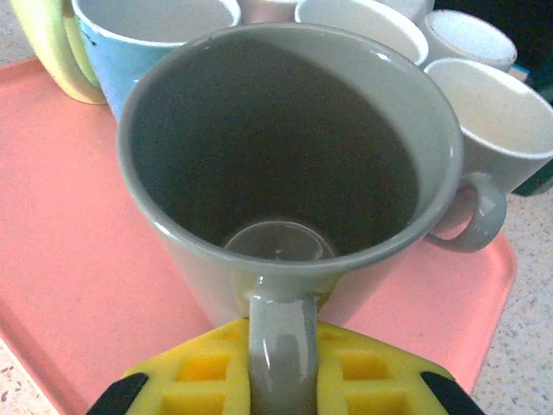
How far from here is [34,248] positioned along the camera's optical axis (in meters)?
0.192

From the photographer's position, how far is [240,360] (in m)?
0.068

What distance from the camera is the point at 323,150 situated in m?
0.134

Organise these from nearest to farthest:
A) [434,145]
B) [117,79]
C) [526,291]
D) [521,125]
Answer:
1. [434,145]
2. [117,79]
3. [521,125]
4. [526,291]

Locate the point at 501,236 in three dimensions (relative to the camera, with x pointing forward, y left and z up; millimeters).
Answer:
(256, -171, -19)

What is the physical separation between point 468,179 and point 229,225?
0.121 metres

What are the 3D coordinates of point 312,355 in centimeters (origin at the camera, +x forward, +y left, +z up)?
(6.5, -0.7, -2.8)

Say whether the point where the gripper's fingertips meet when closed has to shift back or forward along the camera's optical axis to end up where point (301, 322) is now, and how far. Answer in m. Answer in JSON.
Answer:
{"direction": "back", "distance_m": 0.026}

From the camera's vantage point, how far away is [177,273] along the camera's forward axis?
199mm

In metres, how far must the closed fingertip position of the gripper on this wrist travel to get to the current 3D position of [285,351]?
0.029

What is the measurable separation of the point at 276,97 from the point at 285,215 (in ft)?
0.240

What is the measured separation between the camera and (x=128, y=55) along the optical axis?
0.154m

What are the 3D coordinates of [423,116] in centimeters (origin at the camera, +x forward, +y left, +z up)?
(9.2, -4.0, 2.6)

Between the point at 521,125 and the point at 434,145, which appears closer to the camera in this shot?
the point at 434,145

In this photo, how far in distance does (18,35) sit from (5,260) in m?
0.231

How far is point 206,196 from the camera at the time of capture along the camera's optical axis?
134 mm

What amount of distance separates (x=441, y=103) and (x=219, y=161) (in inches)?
3.07

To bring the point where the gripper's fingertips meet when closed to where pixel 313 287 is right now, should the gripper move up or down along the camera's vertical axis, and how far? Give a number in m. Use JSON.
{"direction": "up", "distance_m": 0.019}

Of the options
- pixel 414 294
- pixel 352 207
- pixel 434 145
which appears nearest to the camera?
pixel 434 145

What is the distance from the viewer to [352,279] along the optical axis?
69 mm

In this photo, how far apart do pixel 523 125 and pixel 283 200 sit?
0.477 feet

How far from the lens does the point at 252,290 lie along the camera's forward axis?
0.225ft

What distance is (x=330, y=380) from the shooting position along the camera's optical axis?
61 mm

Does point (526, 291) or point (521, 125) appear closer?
point (521, 125)

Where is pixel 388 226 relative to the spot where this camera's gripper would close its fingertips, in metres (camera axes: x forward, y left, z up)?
(0.022, -0.036, 0.029)

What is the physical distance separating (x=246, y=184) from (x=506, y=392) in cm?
19.6

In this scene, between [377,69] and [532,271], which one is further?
[532,271]
